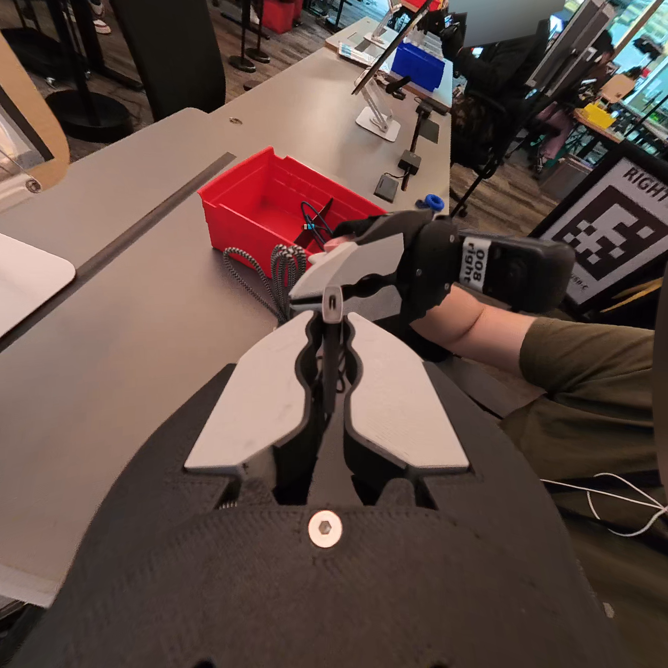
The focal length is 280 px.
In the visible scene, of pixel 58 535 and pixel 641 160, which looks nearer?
pixel 58 535

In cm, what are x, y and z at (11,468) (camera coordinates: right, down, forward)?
(-30.4, 12.7, 26.4)

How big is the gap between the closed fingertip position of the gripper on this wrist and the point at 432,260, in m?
0.121

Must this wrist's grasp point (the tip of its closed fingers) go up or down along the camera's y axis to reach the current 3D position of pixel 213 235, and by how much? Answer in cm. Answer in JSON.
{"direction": "up", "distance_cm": 15.1}

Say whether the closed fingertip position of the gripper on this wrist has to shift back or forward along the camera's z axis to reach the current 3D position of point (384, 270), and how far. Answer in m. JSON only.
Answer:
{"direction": "forward", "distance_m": 0.059}

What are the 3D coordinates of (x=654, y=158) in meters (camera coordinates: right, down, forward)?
(0.626, -0.342, 0.546)

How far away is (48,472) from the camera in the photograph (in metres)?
0.270

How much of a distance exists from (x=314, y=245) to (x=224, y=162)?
0.972 feet

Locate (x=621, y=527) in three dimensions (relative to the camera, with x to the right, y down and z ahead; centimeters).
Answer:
(28.7, 19.3, 27.9)

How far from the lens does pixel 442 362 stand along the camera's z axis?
51.4cm

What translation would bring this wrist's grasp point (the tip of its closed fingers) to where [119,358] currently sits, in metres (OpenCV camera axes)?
(-0.263, 0.039, 0.201)

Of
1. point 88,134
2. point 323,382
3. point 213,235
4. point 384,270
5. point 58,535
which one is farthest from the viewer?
point 88,134

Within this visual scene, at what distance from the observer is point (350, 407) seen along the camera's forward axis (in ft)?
0.257

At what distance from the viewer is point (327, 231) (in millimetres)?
511

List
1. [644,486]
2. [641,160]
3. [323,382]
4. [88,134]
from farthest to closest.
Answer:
[88,134], [641,160], [644,486], [323,382]

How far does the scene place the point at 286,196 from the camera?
0.571 meters

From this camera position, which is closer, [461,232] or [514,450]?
[514,450]

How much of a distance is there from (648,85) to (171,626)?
22.634 ft

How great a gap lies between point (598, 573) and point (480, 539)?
375mm

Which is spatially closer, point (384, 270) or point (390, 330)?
point (384, 270)

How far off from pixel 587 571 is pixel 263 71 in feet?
12.588

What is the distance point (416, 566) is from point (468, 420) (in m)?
0.040

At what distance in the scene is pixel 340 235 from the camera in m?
0.249

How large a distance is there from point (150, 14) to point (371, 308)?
101.3 centimetres

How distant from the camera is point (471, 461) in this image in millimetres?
65

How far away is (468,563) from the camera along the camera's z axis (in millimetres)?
46

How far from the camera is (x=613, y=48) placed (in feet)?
10.877
